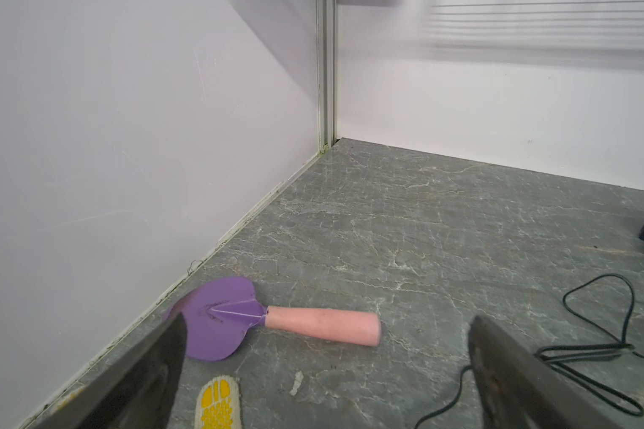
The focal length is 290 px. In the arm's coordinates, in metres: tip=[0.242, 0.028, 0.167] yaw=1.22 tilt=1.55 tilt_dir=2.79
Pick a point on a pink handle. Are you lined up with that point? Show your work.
Pink handle: pixel (349, 327)
Spot straight below the gripper: below the picture
Offset right in the picture ≈ 0.029 m
Offset up in the picture ≈ 0.102 m
Picture right, in the arm's axes = (cos(yaw), sin(yaw)) = (cos(1.22), sin(1.22)) = (0.344, 0.939)
Picture up, in the arm's axes = (-sin(yaw), cos(yaw)) = (-0.939, 0.344)
Move = offset right · picture right + offset up · picture up = 0.029 · (0.344, 0.939) + 0.102 · (-0.939, 0.344) = (-0.086, 0.062) m
New position = tip + move = (0.242, 0.028) + (-0.086, 0.062) = (0.156, 0.090) m
Length of the move = √((-0.086)² + 0.062²) = 0.106 m
Lined up (within 0.02 m)? 0.106 ≥ 0.02, so no
